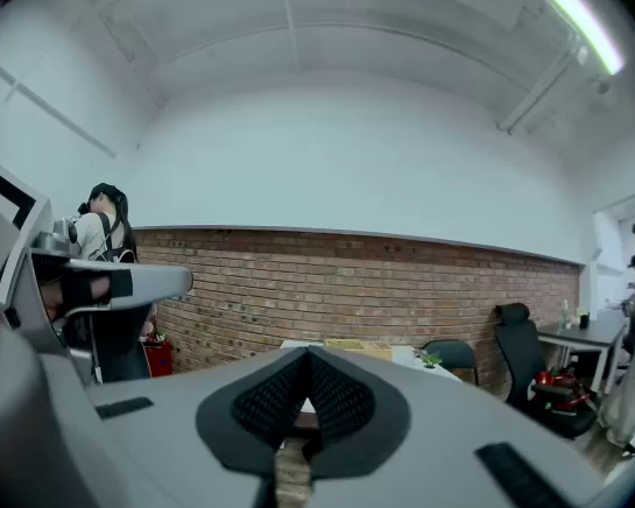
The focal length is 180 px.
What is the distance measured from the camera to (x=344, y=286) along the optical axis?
1.058m

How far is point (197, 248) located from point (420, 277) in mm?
1558

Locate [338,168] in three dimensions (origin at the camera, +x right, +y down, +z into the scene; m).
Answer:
(0.134, -0.532, 1.034)

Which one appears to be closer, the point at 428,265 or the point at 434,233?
the point at 434,233

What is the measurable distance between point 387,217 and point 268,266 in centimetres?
78.3

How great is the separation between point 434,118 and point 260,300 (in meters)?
1.958

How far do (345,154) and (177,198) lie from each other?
4.019 feet

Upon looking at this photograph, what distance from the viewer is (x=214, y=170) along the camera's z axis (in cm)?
106.1

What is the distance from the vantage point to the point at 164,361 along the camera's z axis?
3.009 feet

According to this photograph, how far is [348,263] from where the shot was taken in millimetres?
1082

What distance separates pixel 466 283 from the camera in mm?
1030

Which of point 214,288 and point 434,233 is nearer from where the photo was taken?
point 434,233

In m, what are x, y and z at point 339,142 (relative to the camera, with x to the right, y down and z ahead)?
(0.154, -0.743, 1.068)

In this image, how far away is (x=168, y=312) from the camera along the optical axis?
41.40 inches

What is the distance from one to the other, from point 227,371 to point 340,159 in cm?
119.5

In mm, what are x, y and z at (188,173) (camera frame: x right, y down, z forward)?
(-968, -622, 1075)

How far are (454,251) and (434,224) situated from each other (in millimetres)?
319

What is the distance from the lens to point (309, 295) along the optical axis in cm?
105.4

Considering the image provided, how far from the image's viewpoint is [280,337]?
39.71 inches

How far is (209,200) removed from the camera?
3.371 ft
